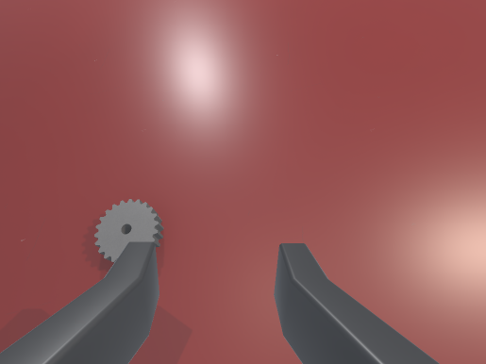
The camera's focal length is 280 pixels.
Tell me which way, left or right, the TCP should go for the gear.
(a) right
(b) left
b
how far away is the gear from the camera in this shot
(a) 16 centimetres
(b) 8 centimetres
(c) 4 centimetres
a
